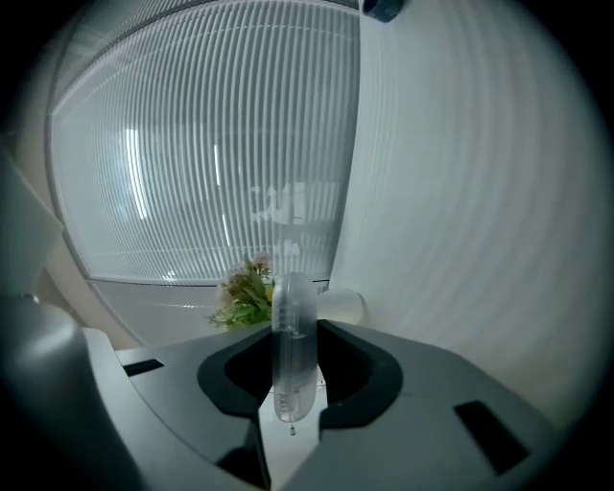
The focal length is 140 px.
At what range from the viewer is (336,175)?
486 mm

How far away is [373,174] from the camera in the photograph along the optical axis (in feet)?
1.16

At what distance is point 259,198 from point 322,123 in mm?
340

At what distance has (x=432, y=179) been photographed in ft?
0.62

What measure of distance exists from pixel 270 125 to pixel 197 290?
77.6 cm

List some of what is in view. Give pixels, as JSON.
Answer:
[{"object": "flowers", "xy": [247, 293]}, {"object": "calculator", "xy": [294, 336]}]

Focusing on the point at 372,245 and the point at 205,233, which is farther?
the point at 205,233

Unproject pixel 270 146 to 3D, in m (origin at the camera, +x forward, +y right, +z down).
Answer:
(0.412, -0.118, -0.329)

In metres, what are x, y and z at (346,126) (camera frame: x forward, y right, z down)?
(0.404, 0.140, -0.415)

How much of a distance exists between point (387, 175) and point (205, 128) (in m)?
0.56

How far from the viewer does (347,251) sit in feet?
1.83

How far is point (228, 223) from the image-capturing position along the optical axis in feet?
1.74

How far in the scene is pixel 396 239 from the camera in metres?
0.29

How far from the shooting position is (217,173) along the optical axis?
424 mm

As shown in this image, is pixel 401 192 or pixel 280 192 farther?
pixel 280 192

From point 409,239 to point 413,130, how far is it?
0.22m

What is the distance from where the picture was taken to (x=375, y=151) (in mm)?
328

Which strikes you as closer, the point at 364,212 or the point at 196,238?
the point at 364,212
